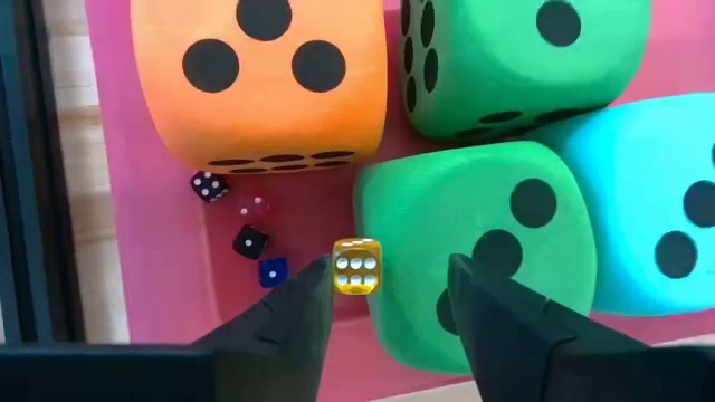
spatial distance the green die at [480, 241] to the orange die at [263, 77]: 8.7 cm
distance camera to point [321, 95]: 11.2 cm
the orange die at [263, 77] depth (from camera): 11.0 cm
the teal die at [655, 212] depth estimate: 12.6 cm
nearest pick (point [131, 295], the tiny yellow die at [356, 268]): the tiny yellow die at [356, 268]
